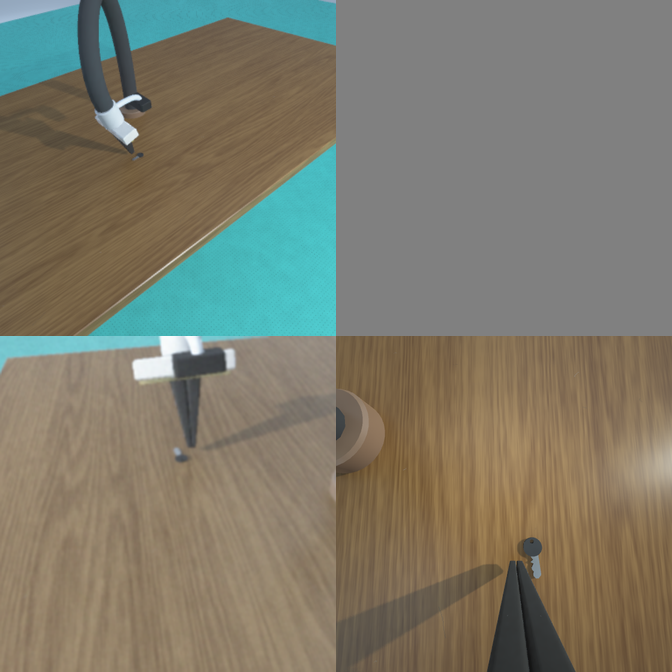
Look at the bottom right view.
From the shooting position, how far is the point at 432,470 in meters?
0.141

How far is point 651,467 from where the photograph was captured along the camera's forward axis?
129mm

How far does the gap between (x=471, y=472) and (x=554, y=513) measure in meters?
0.099

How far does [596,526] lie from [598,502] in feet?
0.079

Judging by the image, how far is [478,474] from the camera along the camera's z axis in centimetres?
13.8

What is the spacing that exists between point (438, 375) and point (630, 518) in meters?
0.269

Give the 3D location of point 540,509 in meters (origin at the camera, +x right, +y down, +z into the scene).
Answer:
(0.039, 0.006, 0.132)

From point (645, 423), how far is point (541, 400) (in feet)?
0.370

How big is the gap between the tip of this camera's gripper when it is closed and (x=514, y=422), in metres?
0.153

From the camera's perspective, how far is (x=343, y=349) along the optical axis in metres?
0.162

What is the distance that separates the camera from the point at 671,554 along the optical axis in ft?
0.399

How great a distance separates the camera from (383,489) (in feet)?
0.468

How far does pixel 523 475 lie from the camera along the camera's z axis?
0.445ft

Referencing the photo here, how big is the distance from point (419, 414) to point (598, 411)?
20.5 centimetres

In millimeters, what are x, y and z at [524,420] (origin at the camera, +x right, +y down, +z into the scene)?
(23, -94, 141)

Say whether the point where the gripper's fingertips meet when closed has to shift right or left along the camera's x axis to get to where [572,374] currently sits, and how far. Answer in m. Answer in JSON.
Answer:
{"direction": "right", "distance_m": 0.067}

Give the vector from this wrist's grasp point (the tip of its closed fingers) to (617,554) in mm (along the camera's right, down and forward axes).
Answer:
(102, -8, 5)

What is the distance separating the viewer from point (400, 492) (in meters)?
0.141

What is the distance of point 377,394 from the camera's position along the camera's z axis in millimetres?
153

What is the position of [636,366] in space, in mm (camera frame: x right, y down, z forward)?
(148, -153, 139)

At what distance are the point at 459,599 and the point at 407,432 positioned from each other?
0.196m
